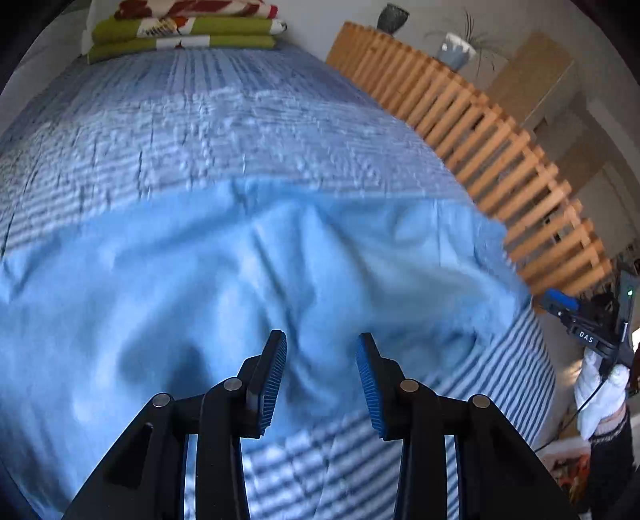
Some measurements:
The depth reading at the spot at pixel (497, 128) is 422 mm.
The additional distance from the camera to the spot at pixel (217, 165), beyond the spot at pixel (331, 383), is 86 mm.
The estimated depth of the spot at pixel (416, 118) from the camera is 635 mm.
